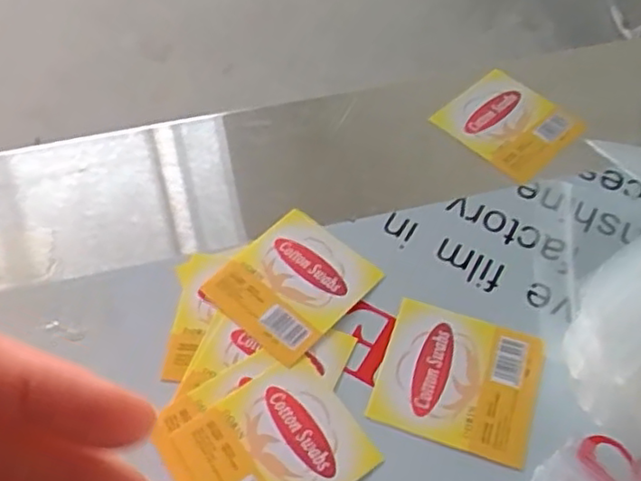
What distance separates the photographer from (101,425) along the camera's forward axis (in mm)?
135

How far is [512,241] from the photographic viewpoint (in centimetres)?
21.4

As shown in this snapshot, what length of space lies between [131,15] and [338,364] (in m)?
0.924

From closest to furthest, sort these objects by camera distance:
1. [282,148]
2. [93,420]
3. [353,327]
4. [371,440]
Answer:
[93,420], [371,440], [353,327], [282,148]

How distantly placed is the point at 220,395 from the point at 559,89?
6.60 inches

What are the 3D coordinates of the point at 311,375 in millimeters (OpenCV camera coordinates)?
(-3, 38, 189)

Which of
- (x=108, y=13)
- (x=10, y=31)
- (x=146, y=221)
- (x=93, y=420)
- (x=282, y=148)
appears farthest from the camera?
(x=10, y=31)

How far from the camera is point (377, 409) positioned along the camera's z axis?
0.183m

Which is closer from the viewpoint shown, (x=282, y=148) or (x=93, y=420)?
(x=93, y=420)

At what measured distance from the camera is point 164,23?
972mm

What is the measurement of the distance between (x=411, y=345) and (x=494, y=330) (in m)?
0.025

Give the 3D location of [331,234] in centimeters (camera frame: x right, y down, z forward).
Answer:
(0.4, -0.2, 21.7)

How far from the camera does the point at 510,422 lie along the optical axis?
17.9cm

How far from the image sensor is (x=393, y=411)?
182 mm

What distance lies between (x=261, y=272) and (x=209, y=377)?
0.121 feet

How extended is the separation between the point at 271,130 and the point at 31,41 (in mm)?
991

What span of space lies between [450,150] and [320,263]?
6.7cm

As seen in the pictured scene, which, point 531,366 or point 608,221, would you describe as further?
point 608,221

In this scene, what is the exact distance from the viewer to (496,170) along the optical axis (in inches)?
9.11

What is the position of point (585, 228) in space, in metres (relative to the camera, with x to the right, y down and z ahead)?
(0.086, -0.004, 0.216)

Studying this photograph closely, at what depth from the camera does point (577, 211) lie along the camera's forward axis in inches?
8.64

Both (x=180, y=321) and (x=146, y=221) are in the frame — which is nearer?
(x=180, y=321)

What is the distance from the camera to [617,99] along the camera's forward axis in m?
0.254
